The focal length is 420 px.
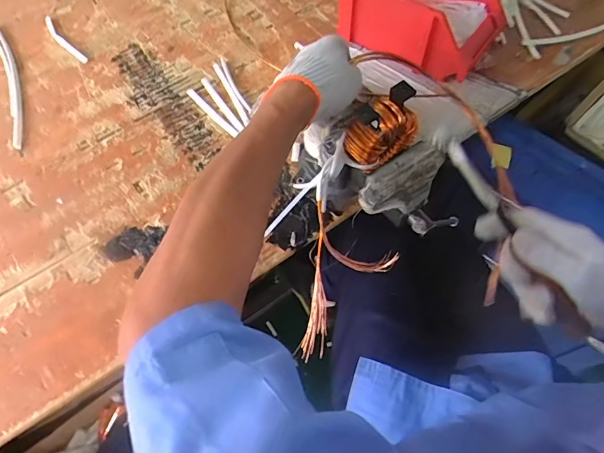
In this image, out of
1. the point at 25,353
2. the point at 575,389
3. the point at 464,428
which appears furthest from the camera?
the point at 25,353

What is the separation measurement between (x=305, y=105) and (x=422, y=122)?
0.369 metres

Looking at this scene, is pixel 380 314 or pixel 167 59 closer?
pixel 380 314

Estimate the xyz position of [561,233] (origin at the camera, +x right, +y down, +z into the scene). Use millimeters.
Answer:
(252, 7, 406)

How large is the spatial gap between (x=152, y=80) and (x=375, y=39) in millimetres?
385

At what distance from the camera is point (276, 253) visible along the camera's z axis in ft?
1.800

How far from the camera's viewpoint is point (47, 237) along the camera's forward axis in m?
0.572

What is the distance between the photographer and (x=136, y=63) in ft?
2.408

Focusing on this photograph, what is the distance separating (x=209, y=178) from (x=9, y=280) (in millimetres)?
413

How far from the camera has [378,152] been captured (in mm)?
424

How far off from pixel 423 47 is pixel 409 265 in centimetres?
34.4

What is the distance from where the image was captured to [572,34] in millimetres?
688

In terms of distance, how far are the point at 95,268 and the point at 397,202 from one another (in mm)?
394

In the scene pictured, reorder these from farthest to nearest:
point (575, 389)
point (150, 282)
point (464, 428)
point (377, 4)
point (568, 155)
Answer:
point (568, 155)
point (377, 4)
point (575, 389)
point (464, 428)
point (150, 282)

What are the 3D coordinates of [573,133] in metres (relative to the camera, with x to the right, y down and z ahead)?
(0.463, -0.159, 0.714)

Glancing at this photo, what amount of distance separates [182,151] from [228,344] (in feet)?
1.514

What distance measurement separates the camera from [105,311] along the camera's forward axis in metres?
0.521

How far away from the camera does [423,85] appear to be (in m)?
0.666

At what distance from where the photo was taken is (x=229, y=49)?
0.741 m

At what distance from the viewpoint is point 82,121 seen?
2.200 ft

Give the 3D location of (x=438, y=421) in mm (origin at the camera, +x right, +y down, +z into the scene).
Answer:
(171, 243, 522)

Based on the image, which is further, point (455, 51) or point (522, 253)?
point (455, 51)

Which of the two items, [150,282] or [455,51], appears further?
[455,51]
